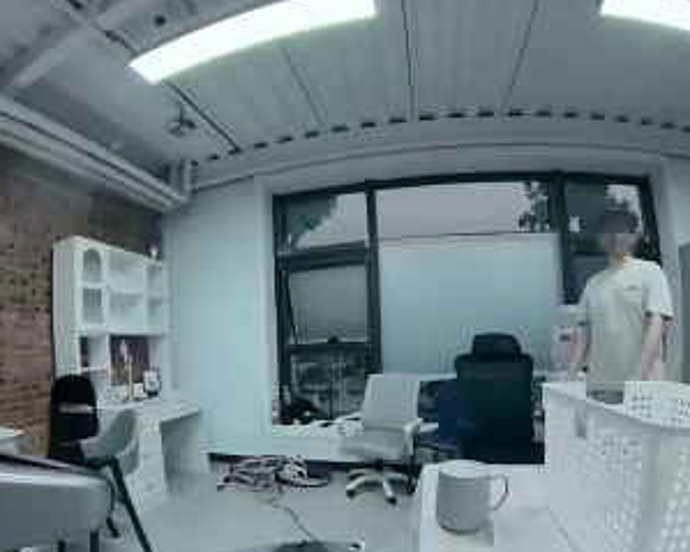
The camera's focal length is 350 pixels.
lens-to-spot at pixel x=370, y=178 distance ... 11.1 ft
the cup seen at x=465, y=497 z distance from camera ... 1.4 ft
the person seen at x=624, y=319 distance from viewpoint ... 4.7 ft
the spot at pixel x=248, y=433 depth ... 9.3 ft
